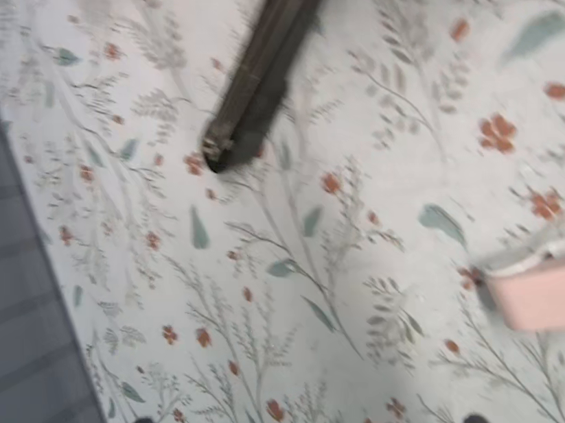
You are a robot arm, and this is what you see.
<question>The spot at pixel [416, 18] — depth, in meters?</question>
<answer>The camera is 0.214 m from the spot at pixel [416, 18].</answer>
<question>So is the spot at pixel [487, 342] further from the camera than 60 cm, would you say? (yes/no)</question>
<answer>no</answer>
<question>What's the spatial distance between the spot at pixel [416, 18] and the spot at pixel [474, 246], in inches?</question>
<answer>Somewhere around 4.2 in.</answer>
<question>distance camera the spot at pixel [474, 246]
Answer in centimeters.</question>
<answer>I'd say 22.4 cm.</answer>
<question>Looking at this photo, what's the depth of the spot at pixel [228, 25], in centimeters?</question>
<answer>28.0 cm, roughly.</answer>
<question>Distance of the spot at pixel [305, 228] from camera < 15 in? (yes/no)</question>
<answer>yes</answer>
